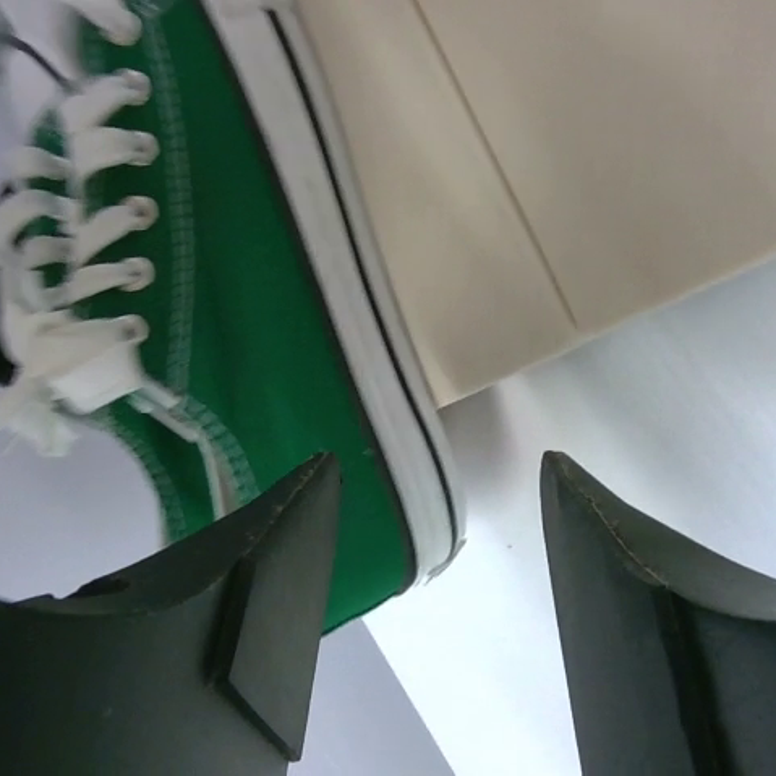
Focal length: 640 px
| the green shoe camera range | 6.6 inches. |
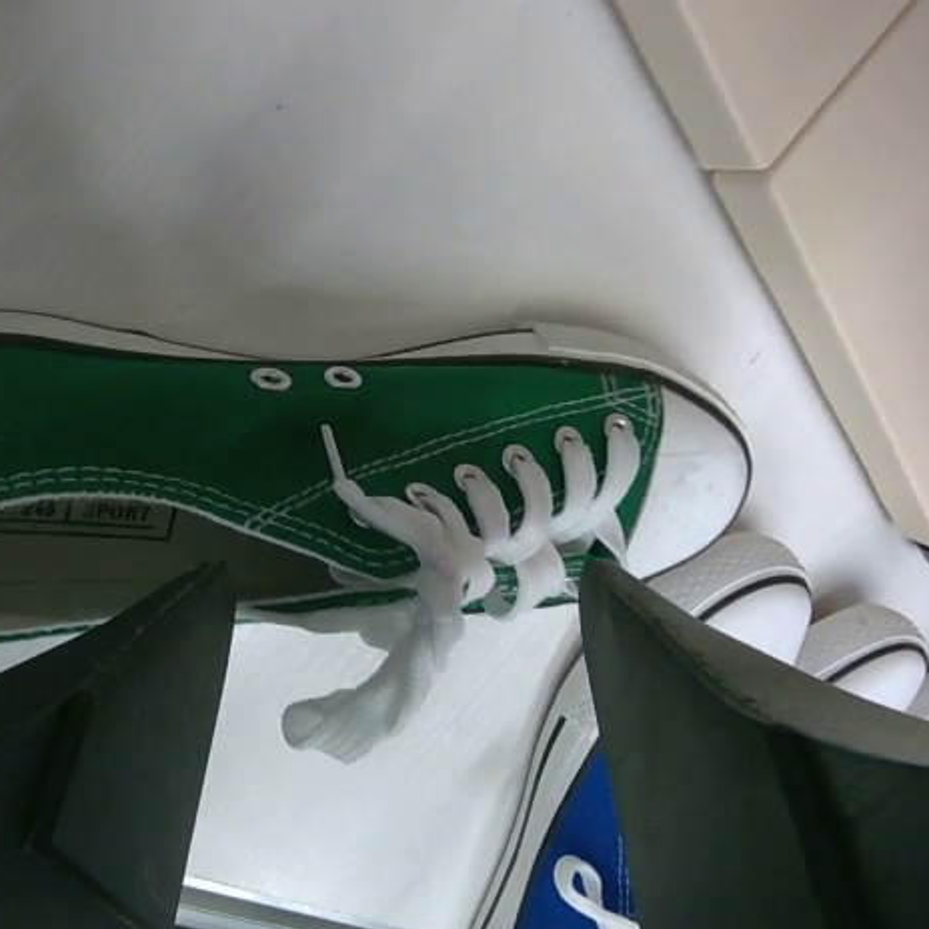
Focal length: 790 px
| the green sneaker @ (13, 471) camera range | 5.5 inches. |
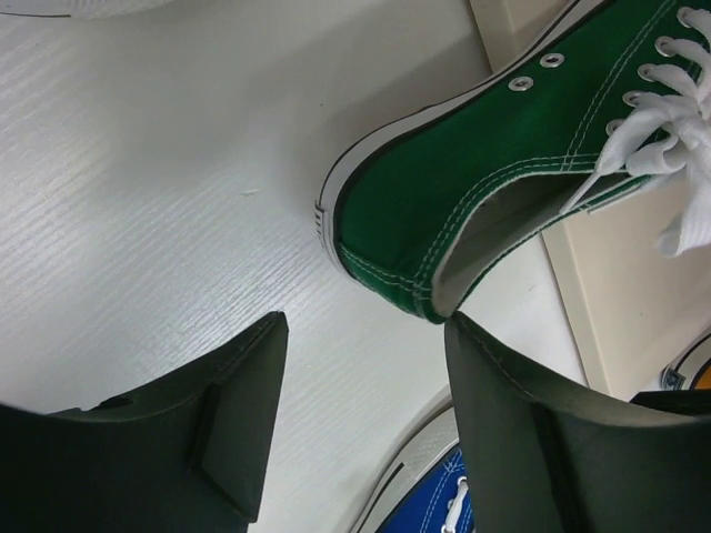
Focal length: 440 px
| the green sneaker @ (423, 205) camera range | 5.8 inches. |
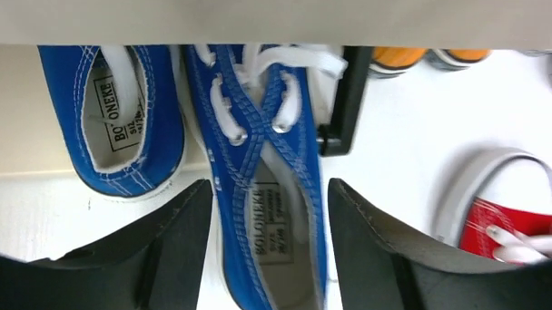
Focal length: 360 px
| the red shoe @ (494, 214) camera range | 10.3 inches. |
